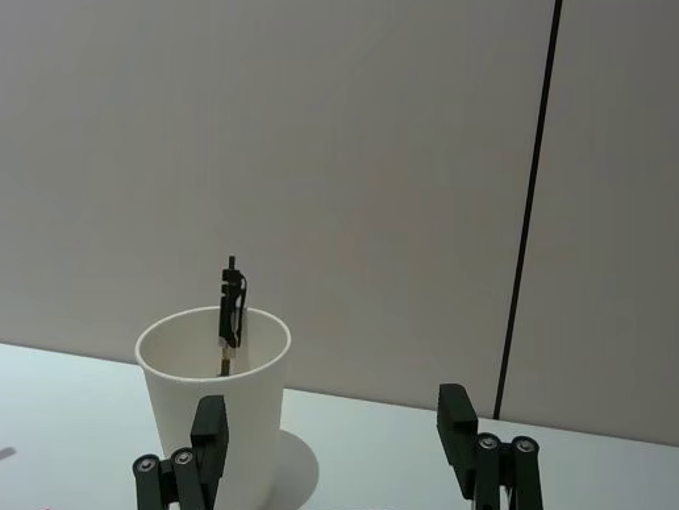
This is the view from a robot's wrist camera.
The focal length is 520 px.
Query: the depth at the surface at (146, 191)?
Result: 0.406m
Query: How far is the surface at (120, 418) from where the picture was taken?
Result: 0.396m
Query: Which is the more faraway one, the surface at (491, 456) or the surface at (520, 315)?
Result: the surface at (520, 315)
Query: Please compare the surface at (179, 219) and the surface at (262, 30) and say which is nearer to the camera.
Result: the surface at (262, 30)
